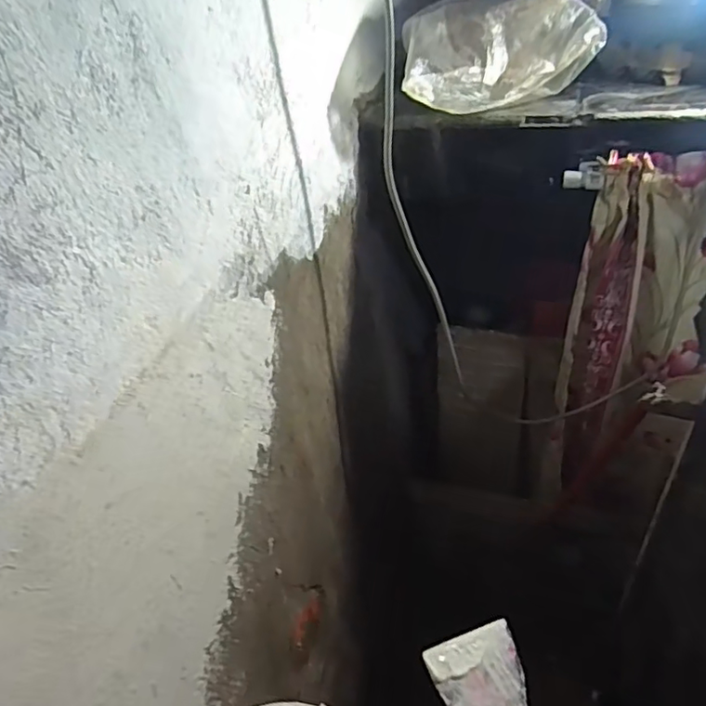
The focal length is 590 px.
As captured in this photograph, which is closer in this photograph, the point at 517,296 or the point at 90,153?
the point at 90,153

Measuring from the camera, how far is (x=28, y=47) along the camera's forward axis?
0.326 metres

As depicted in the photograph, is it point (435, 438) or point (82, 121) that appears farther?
point (435, 438)

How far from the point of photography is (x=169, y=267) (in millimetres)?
462

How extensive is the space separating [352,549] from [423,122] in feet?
2.084

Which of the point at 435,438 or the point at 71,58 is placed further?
the point at 435,438

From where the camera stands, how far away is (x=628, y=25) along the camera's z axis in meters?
0.791

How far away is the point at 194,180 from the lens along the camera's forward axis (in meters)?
0.478

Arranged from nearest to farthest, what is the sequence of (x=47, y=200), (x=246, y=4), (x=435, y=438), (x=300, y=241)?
1. (x=47, y=200)
2. (x=246, y=4)
3. (x=300, y=241)
4. (x=435, y=438)

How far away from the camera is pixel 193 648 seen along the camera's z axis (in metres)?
0.552

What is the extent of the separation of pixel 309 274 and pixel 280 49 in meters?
0.242

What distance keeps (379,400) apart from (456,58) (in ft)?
1.968

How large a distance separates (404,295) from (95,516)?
747mm

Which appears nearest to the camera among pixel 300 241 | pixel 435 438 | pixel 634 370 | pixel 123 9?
pixel 123 9

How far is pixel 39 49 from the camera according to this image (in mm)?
333

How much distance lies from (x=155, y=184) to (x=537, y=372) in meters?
0.812

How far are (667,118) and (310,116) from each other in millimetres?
411

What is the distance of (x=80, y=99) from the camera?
365 millimetres

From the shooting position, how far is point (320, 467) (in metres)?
0.800

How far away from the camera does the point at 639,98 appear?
72.5 cm

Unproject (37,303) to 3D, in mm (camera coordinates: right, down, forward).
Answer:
(-189, -30, 353)

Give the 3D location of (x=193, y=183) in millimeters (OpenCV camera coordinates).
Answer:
(-130, -139, 477)

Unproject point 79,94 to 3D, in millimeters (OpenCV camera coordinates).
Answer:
(-171, -162, 365)
